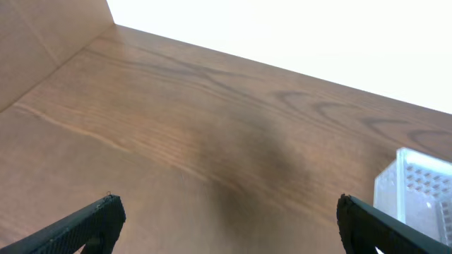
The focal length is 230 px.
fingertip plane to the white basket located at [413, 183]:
23.6 centimeters
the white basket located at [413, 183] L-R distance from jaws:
31.7 centimeters right
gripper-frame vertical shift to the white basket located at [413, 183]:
18.4 centimeters down
